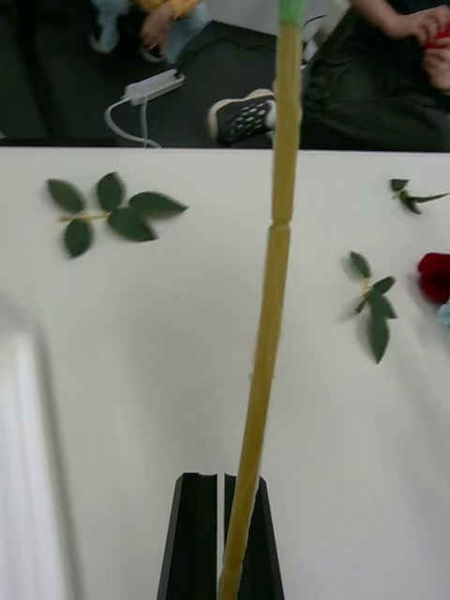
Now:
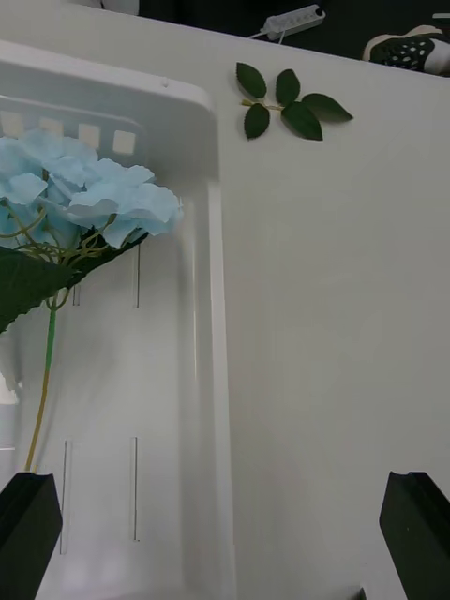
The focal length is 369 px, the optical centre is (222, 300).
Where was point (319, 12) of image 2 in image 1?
[178, 76]
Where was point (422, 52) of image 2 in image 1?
[262, 112]
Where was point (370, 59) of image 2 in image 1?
[220, 124]
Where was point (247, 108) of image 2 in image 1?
[66, 224]
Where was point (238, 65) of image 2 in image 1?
[49, 181]
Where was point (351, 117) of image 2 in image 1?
[185, 208]
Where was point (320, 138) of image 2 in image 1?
[153, 238]
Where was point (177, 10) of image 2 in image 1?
[33, 88]
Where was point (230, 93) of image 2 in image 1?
[44, 212]
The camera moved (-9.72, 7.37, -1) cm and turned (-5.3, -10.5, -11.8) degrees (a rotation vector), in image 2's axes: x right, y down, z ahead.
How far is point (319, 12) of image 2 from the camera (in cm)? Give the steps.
Match in image 1: (178, 76)
Lens distortion: too large to triangulate
Depth by eye ~ 158.2 cm
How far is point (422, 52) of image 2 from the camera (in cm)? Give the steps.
Match in image 1: (262, 112)
Lens distortion: small
Without the rotation = (262, 112) rotated by (5.3, 10.5, 11.8) degrees = (383, 77)
Parallax in x = 383 - 422 = -39 px
Pixels from centre = 383 - 222 = 161 px
Depth = (focal length * move right - pixels from centre * move ahead) / parallax = (369 * (-9.72) - 161 * (-1)) / (-39) = (-3586.68 - (-161)) / (-39) = -3425.68 / (-39) = 87.8 cm
